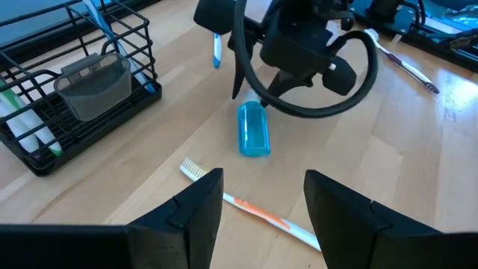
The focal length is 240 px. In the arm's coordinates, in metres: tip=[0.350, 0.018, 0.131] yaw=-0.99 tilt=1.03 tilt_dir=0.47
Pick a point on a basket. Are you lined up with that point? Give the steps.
Basket: at (75, 126)
Where the gripper would land if lowered straight down: (224, 252)
Error right in the image ≈ -0.153 m
Error up in the image ≈ 0.098 m
Image right, in the arm's axes = (cos(yaw), sin(yaw)) = (cos(-0.99), sin(-0.99)) = (0.549, -0.836)
Image up, in the arm's axes = (-sin(yaw), cos(yaw)) = (0.836, 0.549)
Move = error right · image right + error up · image up = -0.153 · (0.549, -0.836) + 0.098 · (0.836, 0.549) = (-0.002, 0.182) m
Goal = tip + move = (0.350, 0.018) + (-0.002, 0.182) = (0.348, 0.200) m
Distance to move = √((-0.002)² + 0.182²) = 0.182 m
Lined up (within 0.02 m)? 0.182 ≥ 0.02, so no
